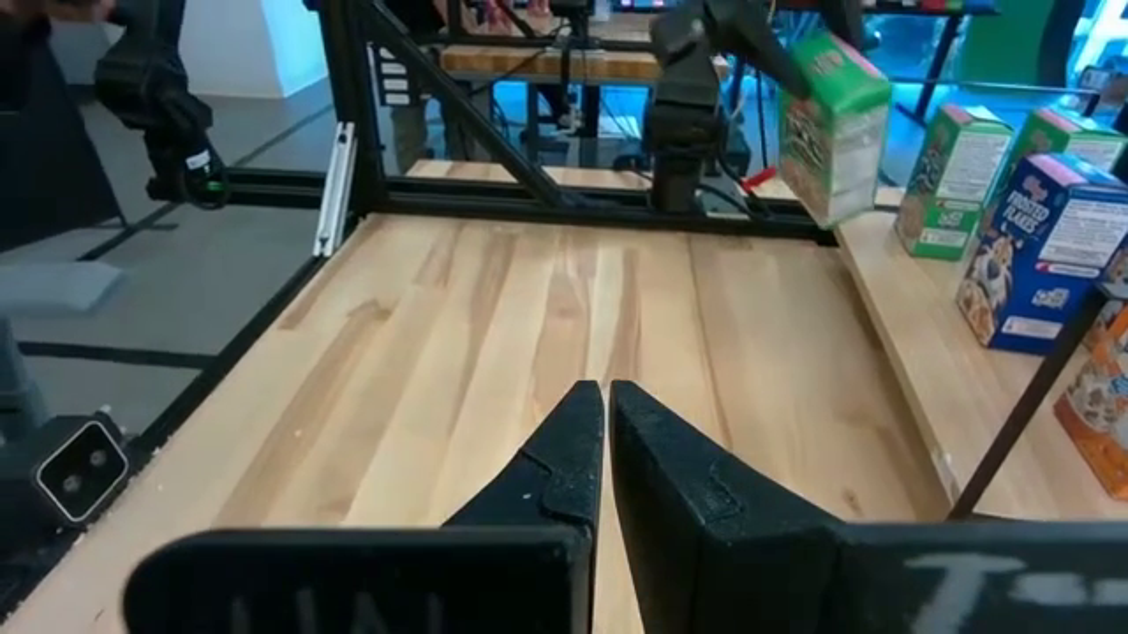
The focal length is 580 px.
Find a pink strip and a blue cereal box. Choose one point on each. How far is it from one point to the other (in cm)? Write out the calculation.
Pink strip: pixel (1060, 173), depth ≈ 36.6 cm
Blue cereal box: pixel (1054, 231), depth ≈ 35.9 cm
Difference in the image plane ≈ 3.9 cm
Depth difference = 36.6 - 35.9 = 0.7 cm
Straight-line distance = √(difference in the image plane² + depth difference²) = √(3.9² + 0.7²) = 4.0 cm
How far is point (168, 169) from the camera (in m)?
0.681
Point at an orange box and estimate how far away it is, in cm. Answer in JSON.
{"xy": [1090, 407], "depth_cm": 33.0}
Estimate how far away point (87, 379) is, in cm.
164.0
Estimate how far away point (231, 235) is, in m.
2.402
